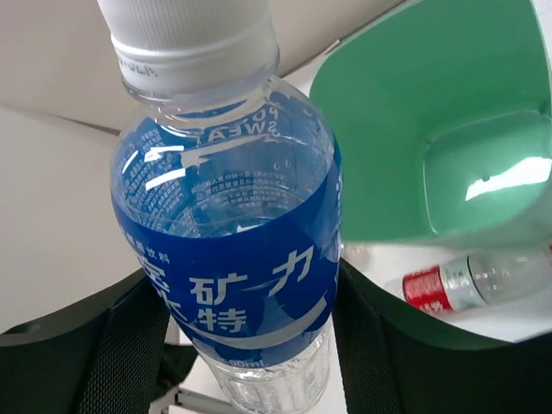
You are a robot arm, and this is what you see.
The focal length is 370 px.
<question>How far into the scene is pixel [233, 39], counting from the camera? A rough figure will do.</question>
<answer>7 centimeters.</answer>
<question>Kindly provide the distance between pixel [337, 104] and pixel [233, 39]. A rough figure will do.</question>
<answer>39 centimeters.</answer>
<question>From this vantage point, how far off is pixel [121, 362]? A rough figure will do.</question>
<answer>9 centimeters.</answer>
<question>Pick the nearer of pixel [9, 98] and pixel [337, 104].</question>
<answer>Pixel [337, 104].</answer>
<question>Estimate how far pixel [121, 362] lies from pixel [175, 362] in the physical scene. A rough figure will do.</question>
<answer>55 centimeters.</answer>
